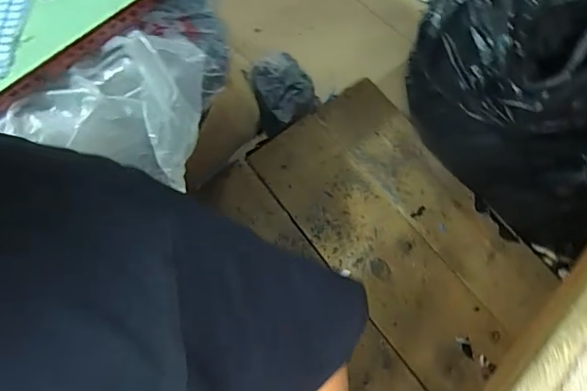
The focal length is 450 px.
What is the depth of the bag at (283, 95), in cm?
158.6
